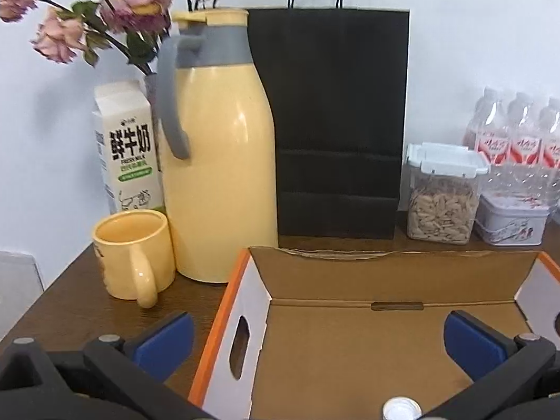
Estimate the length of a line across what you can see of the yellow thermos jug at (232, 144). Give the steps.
Real size ≈ 13.2 cm
Endpoints: (158, 149), (274, 142)
Size in pixels = √((274 − 158)² + (149 − 142)²) = 116 px
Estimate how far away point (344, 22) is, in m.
0.472
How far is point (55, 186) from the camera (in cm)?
69.6
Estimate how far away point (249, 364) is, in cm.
31.7
